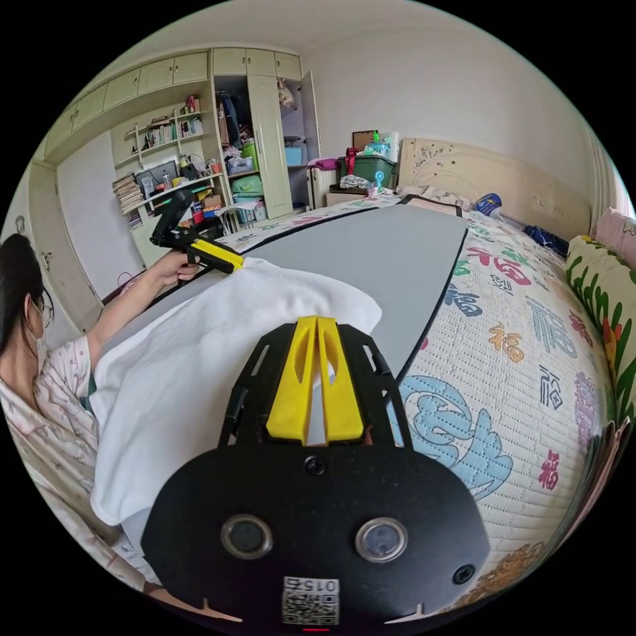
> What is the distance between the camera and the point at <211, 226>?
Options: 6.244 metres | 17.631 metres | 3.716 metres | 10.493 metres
3.716 metres
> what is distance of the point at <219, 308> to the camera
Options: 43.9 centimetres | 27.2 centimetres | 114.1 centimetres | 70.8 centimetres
43.9 centimetres
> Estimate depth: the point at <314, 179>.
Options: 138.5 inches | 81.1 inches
138.5 inches
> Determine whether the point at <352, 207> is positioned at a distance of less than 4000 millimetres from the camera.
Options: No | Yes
Yes
